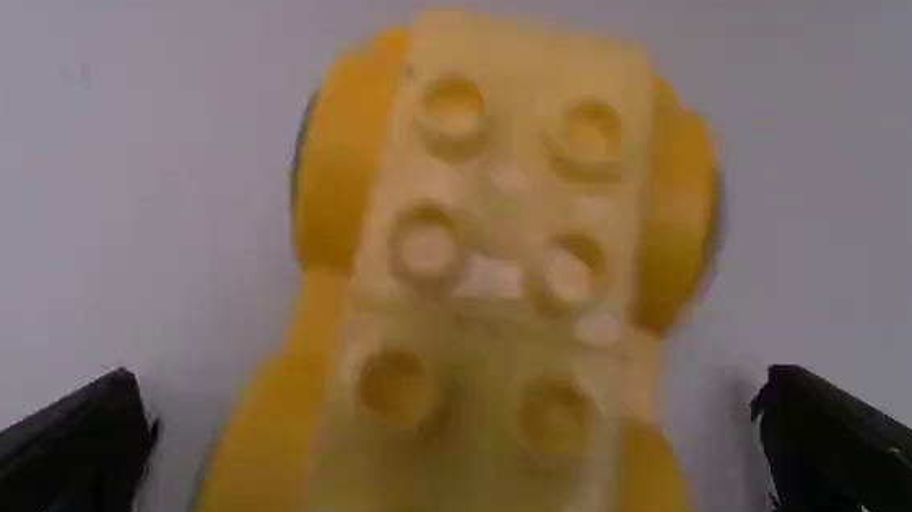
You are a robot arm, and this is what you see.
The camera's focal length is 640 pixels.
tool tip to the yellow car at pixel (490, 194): 37 millimetres.
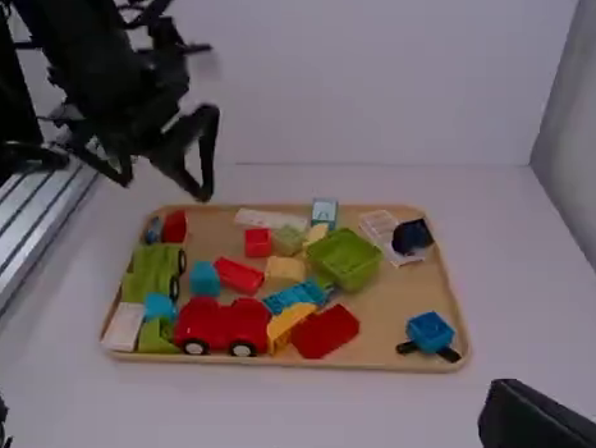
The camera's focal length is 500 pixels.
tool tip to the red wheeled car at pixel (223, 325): 416 millimetres.
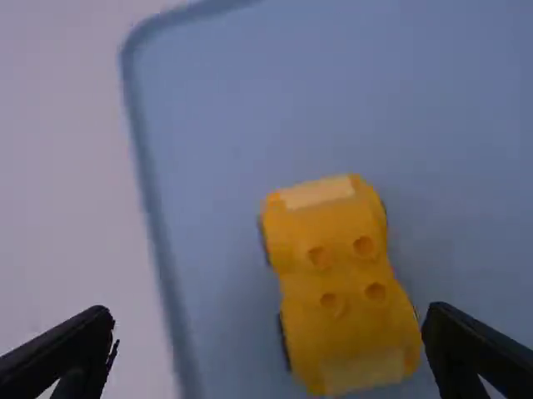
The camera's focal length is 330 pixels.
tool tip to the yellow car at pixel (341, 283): 42 millimetres.
